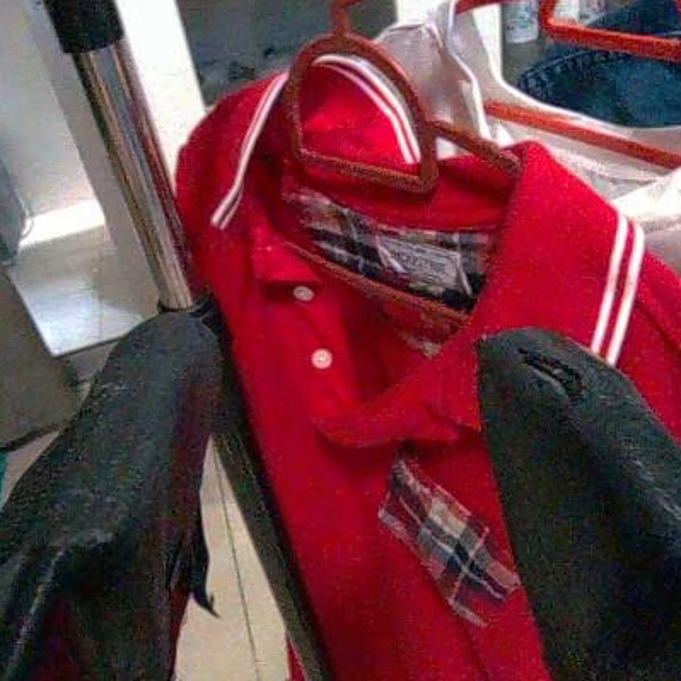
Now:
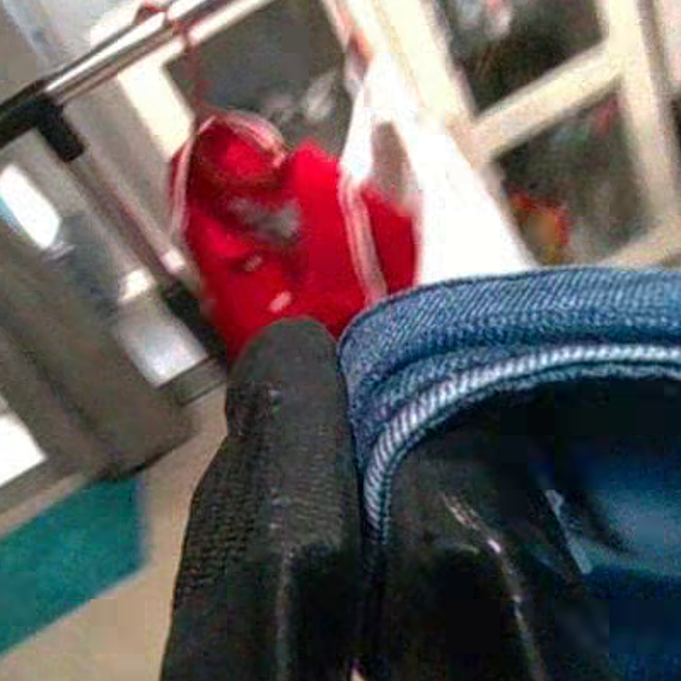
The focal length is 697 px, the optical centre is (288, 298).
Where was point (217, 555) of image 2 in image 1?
on the gripper
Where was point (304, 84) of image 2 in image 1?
hidden
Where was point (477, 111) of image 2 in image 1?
hidden
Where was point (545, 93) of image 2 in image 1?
hidden
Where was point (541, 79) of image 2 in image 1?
hidden
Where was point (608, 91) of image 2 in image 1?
hidden
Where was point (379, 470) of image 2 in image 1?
moved
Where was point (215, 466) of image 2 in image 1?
on the gripper
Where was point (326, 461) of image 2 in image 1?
on the gripper
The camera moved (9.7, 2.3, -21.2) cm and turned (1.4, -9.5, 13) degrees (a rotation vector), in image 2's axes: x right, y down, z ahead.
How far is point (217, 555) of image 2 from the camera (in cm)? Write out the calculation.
Match in image 1: it moves with the camera, so can't triangulate
Depth ~ 6.0 cm
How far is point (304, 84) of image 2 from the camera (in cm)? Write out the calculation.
Match in image 1: hidden, so can't triangulate
Depth ~ 101.0 cm
